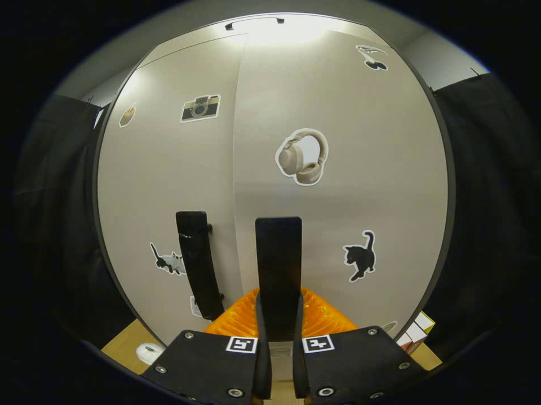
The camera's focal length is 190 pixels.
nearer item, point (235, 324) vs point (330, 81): Point (235, 324).
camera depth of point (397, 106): 149mm.
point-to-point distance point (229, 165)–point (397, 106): 215mm.
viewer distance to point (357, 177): 154mm.
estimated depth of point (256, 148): 155mm.
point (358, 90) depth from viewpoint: 150mm.
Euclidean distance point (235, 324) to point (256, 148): 156mm.
